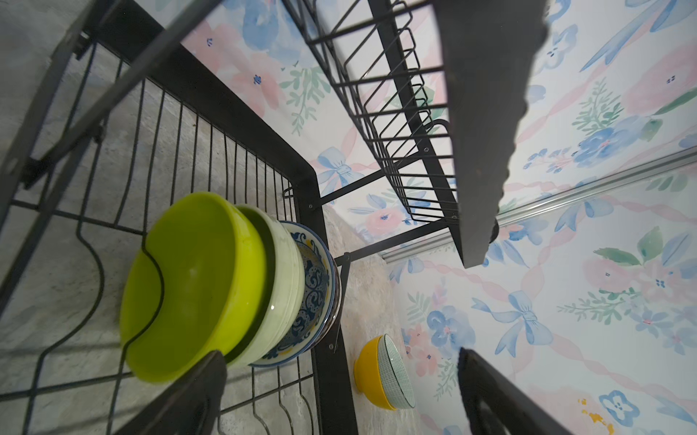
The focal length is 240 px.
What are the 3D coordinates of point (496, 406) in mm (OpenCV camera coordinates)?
(45, 51, 71)

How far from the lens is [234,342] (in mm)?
132

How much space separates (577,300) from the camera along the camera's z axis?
0.643 metres

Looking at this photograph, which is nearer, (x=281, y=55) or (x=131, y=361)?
(x=131, y=361)

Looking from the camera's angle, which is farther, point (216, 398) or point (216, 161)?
point (216, 161)

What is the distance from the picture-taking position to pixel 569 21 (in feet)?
1.185

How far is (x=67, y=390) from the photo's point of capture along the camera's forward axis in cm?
13.6

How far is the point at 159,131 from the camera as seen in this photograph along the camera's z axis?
0.764ft

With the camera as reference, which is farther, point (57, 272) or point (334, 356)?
point (334, 356)

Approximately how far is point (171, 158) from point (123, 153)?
38 millimetres

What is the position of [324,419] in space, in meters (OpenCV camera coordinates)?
(-0.021, 0.212, 0.277)

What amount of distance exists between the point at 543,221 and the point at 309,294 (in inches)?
33.14

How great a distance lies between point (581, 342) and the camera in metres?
0.608

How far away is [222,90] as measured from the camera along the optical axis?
0.258 m

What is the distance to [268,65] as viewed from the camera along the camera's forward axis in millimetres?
328

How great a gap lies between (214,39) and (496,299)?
862 millimetres

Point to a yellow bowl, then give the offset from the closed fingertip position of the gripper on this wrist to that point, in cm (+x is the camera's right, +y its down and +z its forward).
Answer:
(371, 372), offset (4.5, 17.9, 29.9)

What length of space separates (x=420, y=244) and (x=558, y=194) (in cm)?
42.7
